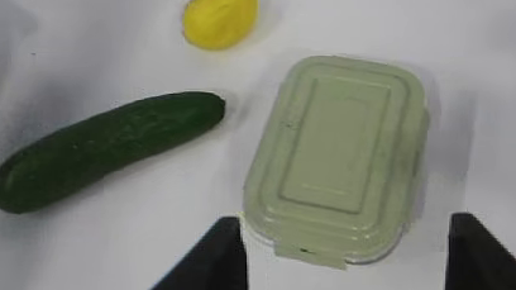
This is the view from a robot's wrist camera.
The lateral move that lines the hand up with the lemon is 9 centimetres to the left.
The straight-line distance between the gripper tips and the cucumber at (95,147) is 36 centimetres.
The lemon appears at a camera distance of 49 centimetres.
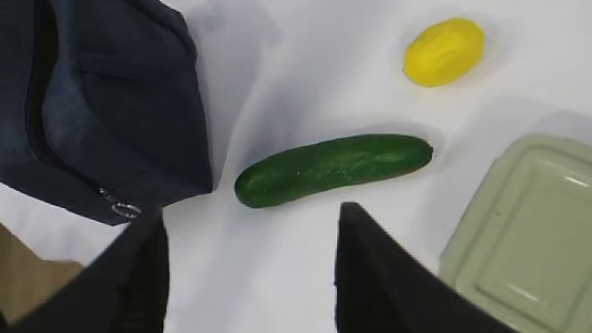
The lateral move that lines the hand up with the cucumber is 5 centimetres to the right.
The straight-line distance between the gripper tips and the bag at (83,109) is 28 centimetres.
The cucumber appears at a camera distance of 44 centimetres.
